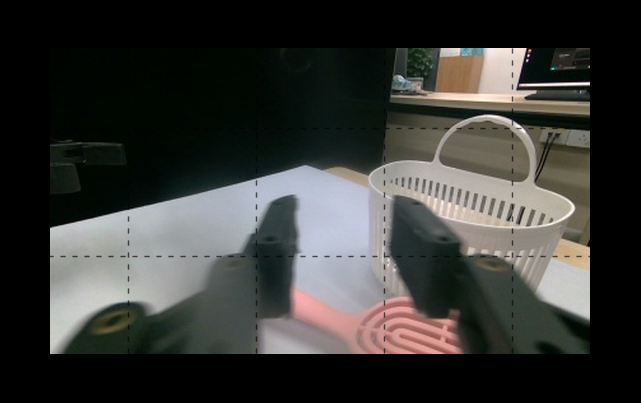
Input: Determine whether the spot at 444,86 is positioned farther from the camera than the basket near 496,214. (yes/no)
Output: Yes
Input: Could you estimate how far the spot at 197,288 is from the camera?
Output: Approx. 279 millimeters
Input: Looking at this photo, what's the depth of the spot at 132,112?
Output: Approx. 1061 millimeters
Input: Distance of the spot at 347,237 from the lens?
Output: Approx. 359 millimeters
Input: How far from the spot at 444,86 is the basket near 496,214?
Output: Approx. 4222 millimeters
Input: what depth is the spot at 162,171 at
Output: Approx. 1204 millimeters
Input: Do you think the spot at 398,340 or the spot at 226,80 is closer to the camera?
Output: The spot at 398,340
